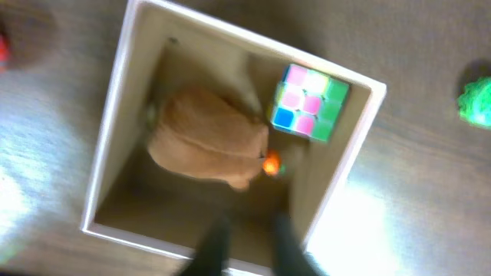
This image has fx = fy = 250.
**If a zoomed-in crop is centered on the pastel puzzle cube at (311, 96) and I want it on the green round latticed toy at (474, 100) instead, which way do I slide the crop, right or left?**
Right

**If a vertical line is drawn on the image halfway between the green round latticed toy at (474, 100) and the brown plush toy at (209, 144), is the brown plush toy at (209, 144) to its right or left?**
Left

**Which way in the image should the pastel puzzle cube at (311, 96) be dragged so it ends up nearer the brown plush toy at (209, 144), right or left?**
Left

